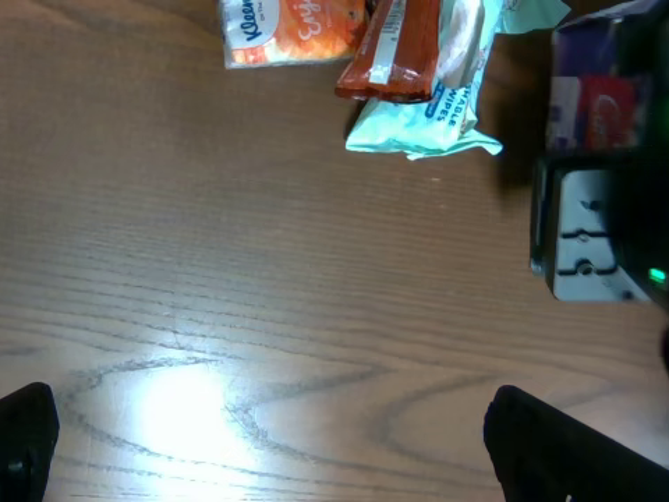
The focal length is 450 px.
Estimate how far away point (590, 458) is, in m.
0.066
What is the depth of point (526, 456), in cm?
8.2
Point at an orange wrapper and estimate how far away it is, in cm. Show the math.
Location: (282, 32)
Opposite edges: (225, 33), (363, 33)
Span in pixels = 363 - 225 = 138 px
Actual span ≈ 7.0 cm
Depth = focal length × actual span / span in pixels = 450 × 7.0 / 138 = 22.8 cm
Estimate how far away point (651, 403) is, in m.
0.341
